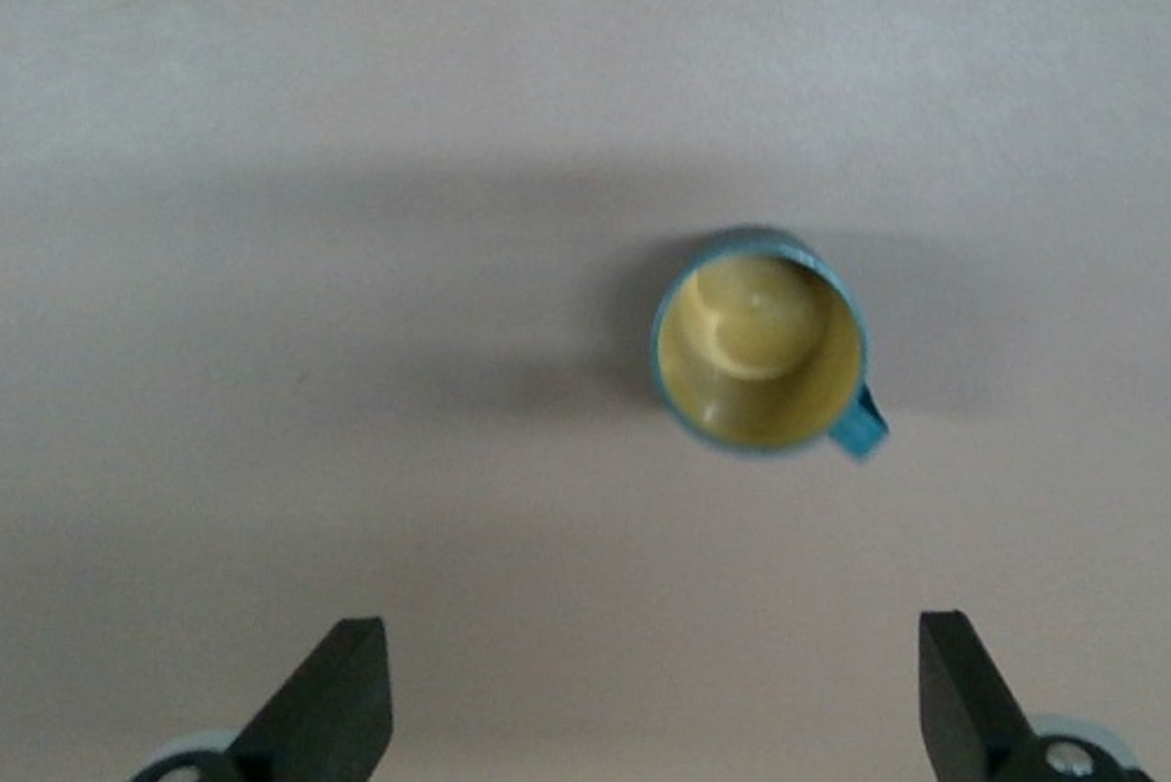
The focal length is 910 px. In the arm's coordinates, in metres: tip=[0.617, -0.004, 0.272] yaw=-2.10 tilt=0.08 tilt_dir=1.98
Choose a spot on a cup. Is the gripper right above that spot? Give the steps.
Cup: at (761, 334)
Where the gripper would land: (715, 320)
Gap right in the picture ≈ 0.022 m
Gap up in the picture ≈ -0.007 m
Picture right, in the arm's axes = (cos(yaw), sin(yaw)) = (cos(-2.10), sin(-2.10)) = (-0.505, -0.863)
Picture up, in the arm's axes = (-sin(yaw), cos(yaw)) = (0.863, -0.505)
Move = gap right × picture right + gap up × picture up = 0.022 × (-0.505, -0.863) + (-0.007) × (0.863, -0.505) = (-0.017, -0.015) m
Goal = tip + move = (0.617, -0.004) + (-0.017, -0.015) = (0.600, -0.019) m
Length of the move = √((-0.017)² + (-0.015)²) = 0.023 m
Lined up (within 0.02 m)? 0.023 ≥ 0.02, so no
